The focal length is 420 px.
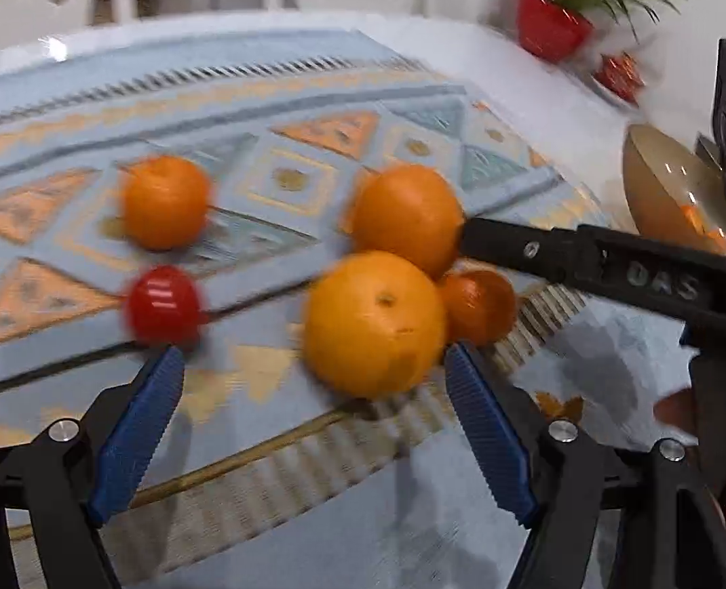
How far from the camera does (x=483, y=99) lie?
1.229ft

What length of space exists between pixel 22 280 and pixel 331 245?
15.4 cm

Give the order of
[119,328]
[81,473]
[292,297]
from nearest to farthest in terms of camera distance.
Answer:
[81,473] → [119,328] → [292,297]

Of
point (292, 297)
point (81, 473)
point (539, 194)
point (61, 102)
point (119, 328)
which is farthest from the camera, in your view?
point (539, 194)

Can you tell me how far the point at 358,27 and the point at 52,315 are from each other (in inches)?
19.34

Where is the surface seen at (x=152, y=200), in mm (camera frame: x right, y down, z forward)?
(-89, -39, 158)

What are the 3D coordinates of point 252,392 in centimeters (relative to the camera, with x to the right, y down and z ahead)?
(-4.2, 3.9, 15.7)

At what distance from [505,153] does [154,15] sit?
1.570 m

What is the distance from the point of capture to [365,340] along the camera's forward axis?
0.141 meters

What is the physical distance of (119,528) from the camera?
110mm

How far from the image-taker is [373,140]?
271 mm

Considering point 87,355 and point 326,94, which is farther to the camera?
point 326,94

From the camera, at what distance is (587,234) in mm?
104

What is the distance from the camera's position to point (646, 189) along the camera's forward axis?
0.280 metres

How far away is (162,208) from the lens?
16.1 cm

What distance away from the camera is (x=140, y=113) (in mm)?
224

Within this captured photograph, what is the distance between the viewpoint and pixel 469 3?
0.667 meters

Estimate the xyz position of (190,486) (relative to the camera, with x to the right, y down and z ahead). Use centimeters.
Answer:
(-5.8, 7.0, 12.8)

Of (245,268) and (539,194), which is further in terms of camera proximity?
(539,194)

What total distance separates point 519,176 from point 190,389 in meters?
0.275

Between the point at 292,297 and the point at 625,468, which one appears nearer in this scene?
the point at 625,468

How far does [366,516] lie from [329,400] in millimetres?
50

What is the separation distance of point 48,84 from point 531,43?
76.0 centimetres
